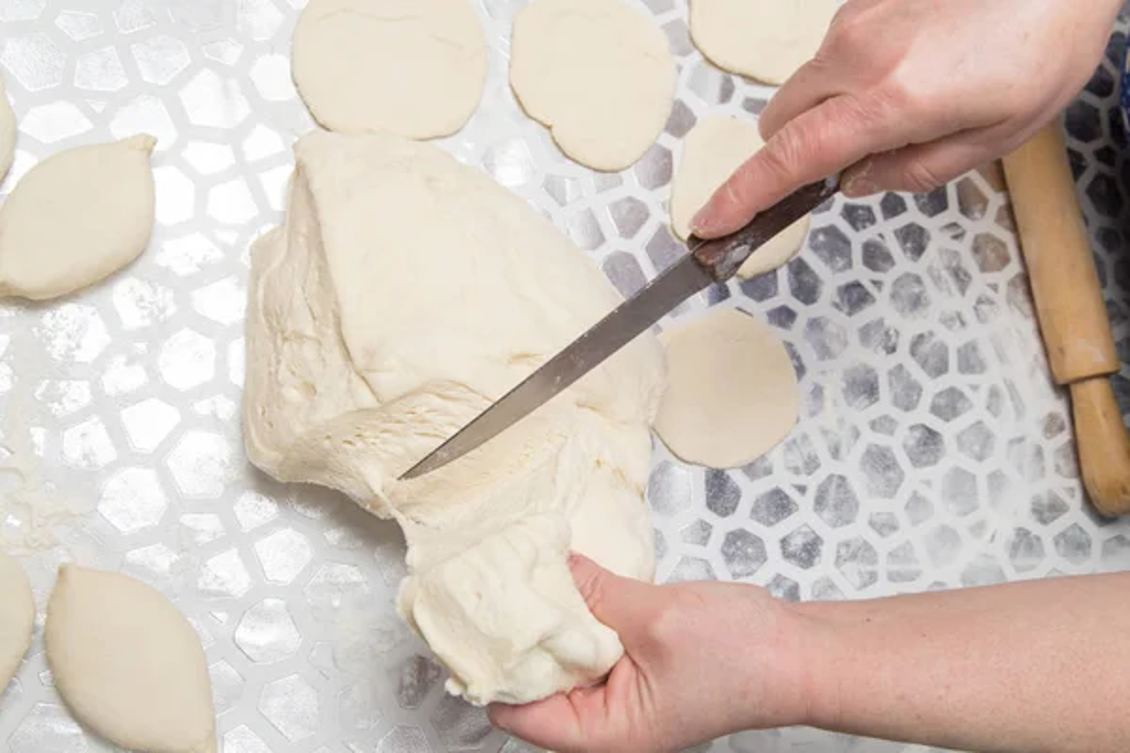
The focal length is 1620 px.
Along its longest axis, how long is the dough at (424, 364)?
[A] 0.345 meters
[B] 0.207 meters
[A] 0.345 meters
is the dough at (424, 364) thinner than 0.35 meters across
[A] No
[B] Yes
[B] Yes
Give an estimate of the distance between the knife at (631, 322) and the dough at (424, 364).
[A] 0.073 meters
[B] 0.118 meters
[B] 0.118 meters
